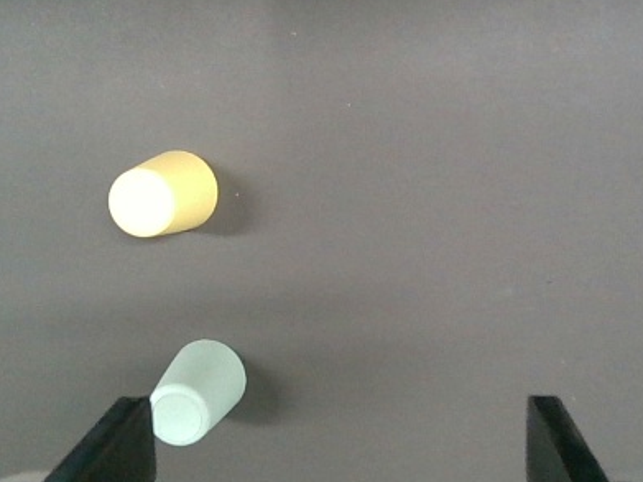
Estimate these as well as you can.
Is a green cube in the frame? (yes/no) No
How far is pixel (x=425, y=191) from where the picture was taken? Measure in centimeters. 57.8 cm
In the actual world, pixel (x=181, y=421) is how far from pixel (x=235, y=32)? Measure in centimeters. 34.4 cm
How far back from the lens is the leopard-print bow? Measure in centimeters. I can't spot any leopard-print bow.
Checking: how far is the yellow cup from my camera right now? Measure in centimeters. 52.8 cm
